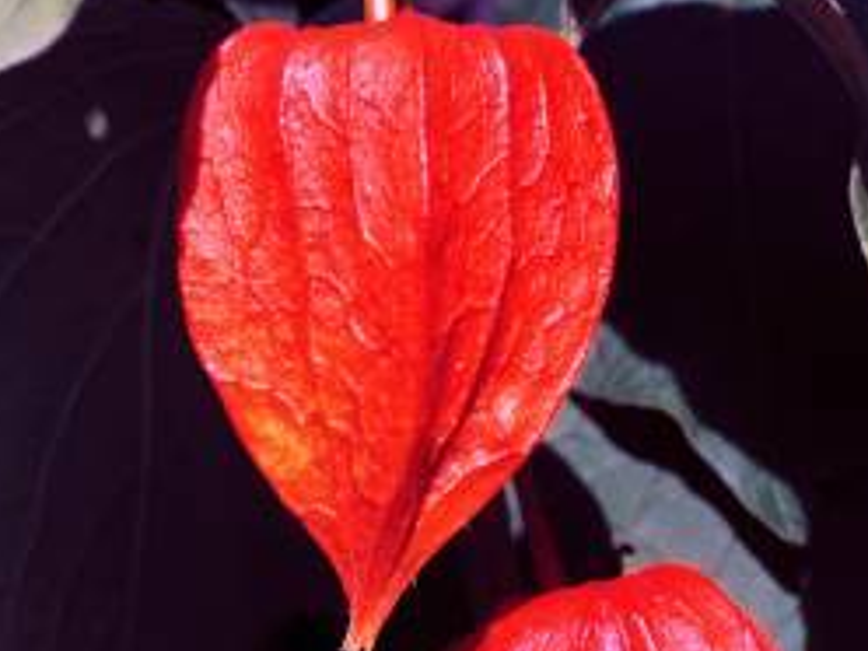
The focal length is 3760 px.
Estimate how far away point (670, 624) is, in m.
0.342
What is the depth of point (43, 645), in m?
0.376
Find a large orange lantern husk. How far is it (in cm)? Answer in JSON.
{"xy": [390, 271], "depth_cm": 32.3}
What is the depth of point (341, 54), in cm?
32.6
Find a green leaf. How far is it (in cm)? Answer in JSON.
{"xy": [64, 411], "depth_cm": 38.0}
